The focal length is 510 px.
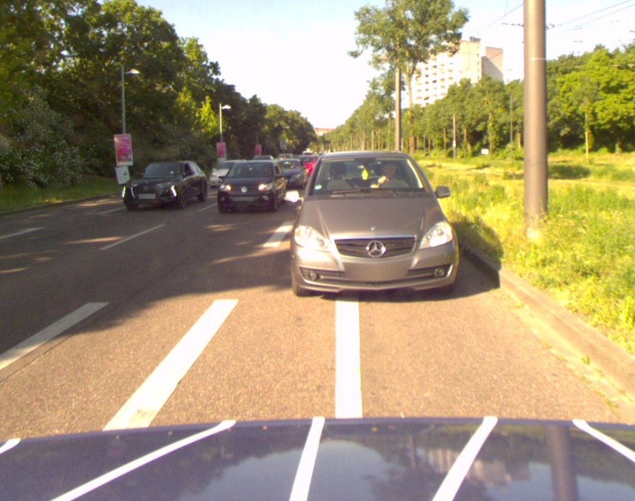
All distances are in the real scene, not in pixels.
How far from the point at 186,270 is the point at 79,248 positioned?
343 centimetres

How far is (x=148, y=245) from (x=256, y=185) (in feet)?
14.8

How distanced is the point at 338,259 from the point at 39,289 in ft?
14.1

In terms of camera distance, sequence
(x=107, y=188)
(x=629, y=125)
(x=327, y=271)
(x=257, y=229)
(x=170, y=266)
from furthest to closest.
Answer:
(x=629, y=125), (x=107, y=188), (x=257, y=229), (x=170, y=266), (x=327, y=271)

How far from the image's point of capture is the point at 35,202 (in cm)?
1793

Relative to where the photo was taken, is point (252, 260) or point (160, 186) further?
point (160, 186)

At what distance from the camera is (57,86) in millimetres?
27502

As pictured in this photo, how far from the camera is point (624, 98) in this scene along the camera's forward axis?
45.7m

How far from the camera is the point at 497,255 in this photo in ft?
23.5

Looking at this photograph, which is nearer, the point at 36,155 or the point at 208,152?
the point at 36,155

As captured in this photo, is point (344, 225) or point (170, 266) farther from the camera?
point (170, 266)

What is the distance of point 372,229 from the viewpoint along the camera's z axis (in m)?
5.43

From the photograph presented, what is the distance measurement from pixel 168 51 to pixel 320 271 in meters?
28.4

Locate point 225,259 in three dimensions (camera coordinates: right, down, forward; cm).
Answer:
(-152, 11, 852)

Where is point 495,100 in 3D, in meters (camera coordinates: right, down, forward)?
(18.16, -15.30, 49.93)

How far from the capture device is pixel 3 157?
67.2 ft

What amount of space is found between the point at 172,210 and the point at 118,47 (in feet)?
50.9

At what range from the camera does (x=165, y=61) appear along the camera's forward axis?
95.2ft

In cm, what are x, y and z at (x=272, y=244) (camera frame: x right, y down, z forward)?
(-85, -16, 976)

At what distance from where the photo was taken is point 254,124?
60286 mm

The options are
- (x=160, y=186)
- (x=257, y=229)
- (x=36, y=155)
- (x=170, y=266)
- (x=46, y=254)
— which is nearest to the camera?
(x=170, y=266)

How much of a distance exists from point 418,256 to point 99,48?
27824 mm

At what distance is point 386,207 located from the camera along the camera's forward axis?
557 cm
